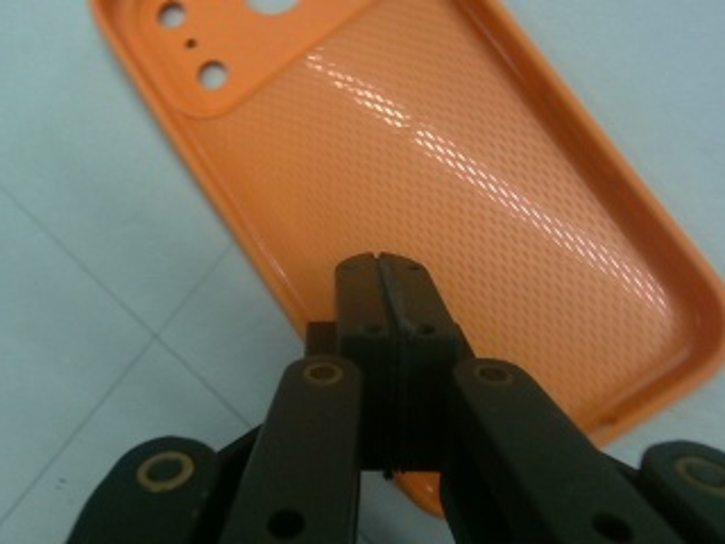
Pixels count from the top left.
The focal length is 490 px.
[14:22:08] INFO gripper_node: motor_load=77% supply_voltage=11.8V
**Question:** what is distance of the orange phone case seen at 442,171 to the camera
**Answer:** 11.6 cm

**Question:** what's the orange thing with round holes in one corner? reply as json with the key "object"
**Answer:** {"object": "phone case"}

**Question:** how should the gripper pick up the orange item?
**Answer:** open the jaws and pinch it gently by one of its raised side edges.

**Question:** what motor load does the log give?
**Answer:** 77%

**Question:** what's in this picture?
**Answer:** a black robot gripper with its jaws closed is in front of an orange phone case lying on a pale surface with thin lines on it.

